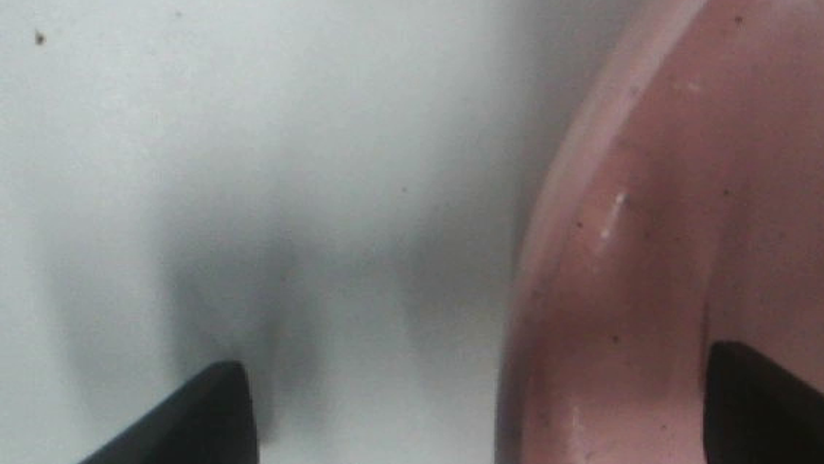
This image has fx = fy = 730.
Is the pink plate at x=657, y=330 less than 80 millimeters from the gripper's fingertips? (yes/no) yes
